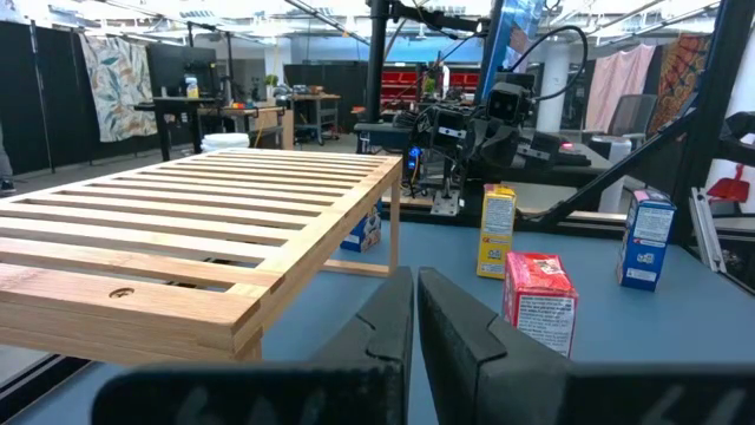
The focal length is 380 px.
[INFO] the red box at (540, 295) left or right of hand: Right.
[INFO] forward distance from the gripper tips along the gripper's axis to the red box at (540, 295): 0.133 metres.
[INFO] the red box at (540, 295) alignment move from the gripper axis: Right by 0.100 metres; down by 0.086 metres.
